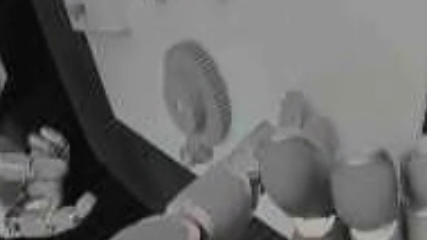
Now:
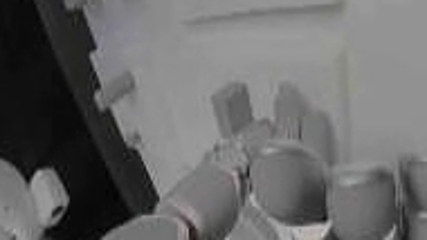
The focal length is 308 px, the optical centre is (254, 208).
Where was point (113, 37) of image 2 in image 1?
out of view
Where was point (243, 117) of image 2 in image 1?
out of view
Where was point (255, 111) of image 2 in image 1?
out of view
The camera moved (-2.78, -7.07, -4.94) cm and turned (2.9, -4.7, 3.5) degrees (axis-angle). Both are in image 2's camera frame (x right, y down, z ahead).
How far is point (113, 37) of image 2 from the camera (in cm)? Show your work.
Match in image 1: out of view, so can't triangulate
Depth: about 25.9 cm
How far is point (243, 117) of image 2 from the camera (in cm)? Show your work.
Match in image 1: out of view, so can't triangulate
Depth: about 15.9 cm
